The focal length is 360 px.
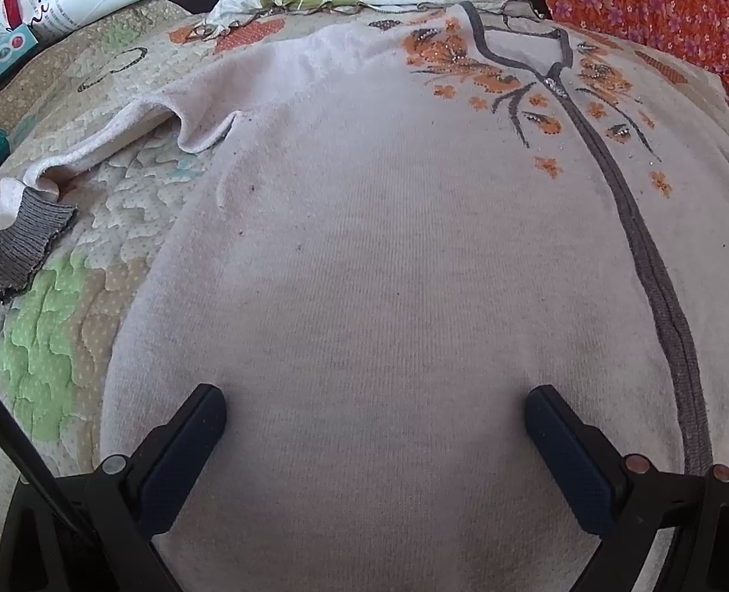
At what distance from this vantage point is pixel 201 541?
8.2 centimetres

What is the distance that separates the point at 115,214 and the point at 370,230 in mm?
151

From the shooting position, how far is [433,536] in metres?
0.084

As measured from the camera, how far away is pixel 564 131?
0.575 feet

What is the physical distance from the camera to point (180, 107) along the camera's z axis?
16.3cm

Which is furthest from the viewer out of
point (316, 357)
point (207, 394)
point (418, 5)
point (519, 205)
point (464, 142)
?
point (418, 5)

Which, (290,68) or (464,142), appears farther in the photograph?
(290,68)

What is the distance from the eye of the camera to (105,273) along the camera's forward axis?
0.464 feet

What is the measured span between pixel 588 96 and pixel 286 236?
0.793 feet

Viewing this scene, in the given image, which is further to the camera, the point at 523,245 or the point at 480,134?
the point at 480,134

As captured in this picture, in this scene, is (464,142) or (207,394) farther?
(464,142)

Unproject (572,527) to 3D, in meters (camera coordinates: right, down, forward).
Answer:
(0.062, 0.072, 0.078)

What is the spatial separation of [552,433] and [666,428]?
0.057 metres

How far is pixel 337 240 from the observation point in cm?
14.6

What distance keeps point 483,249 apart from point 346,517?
0.361 feet

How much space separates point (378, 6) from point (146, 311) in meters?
0.425

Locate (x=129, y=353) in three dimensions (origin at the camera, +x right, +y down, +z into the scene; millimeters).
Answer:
(-89, 22, 112)

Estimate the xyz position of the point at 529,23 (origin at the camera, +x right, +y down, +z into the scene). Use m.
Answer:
(0.201, -0.336, 0.307)

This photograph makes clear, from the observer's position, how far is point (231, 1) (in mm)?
310

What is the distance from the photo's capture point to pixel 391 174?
6.49 inches

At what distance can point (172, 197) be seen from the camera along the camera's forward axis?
0.569ft

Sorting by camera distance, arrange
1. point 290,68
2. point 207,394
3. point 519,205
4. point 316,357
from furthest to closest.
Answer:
point 290,68 → point 519,205 → point 316,357 → point 207,394

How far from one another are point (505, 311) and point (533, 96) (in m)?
0.175
